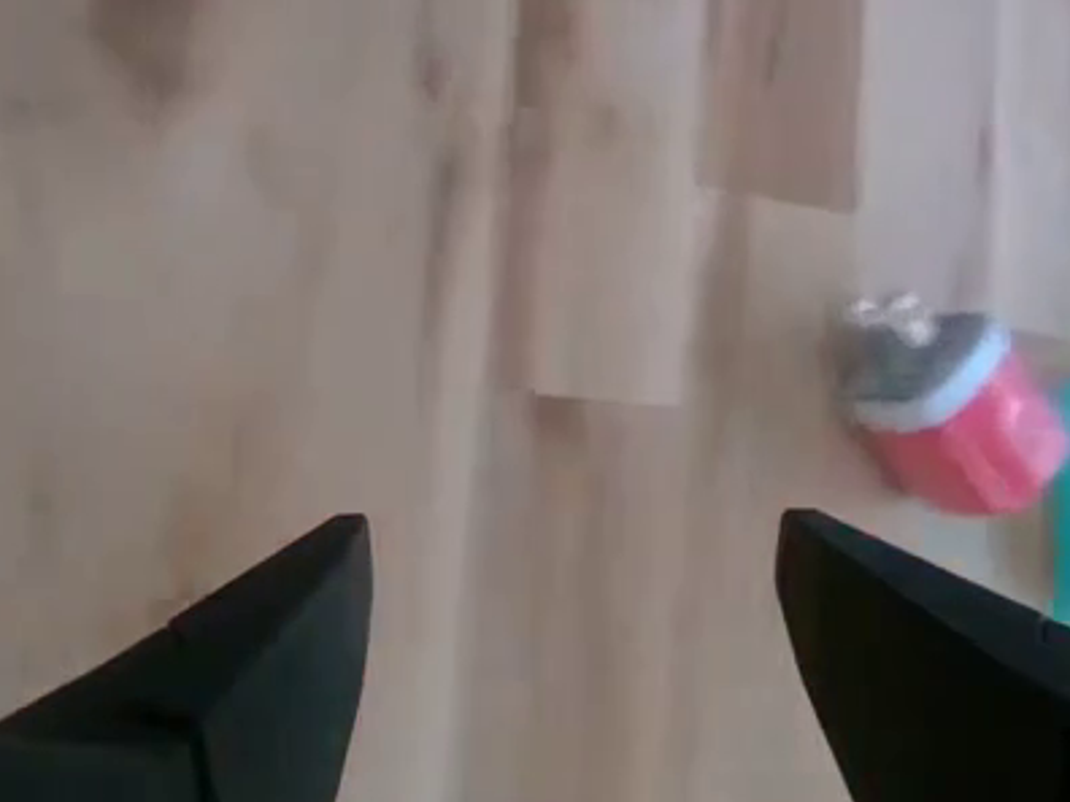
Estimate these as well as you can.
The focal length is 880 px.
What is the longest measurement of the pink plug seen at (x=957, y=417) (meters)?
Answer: 0.051 m
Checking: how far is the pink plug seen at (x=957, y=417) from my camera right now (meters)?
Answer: 0.171 m
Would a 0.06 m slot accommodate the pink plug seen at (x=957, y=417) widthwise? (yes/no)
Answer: Yes
